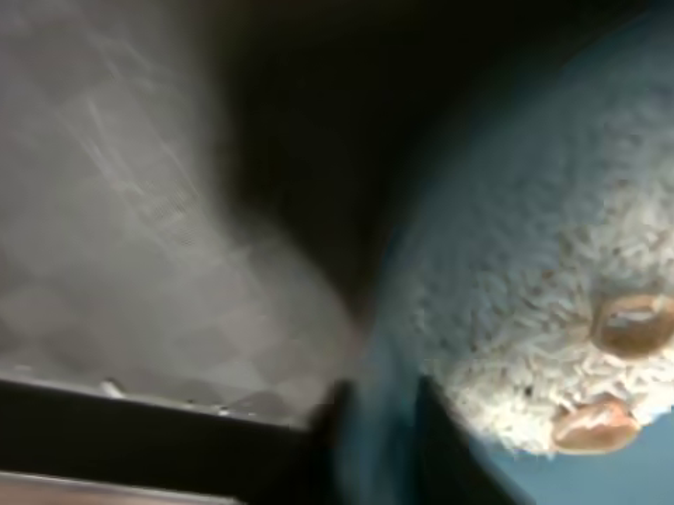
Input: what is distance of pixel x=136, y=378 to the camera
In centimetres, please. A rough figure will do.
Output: 11 centimetres
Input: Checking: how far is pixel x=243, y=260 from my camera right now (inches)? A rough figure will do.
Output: 4 inches
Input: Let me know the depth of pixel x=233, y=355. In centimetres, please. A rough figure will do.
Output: 11 centimetres
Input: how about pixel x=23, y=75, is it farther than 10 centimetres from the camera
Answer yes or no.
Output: no
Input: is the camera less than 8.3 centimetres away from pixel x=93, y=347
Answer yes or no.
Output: no
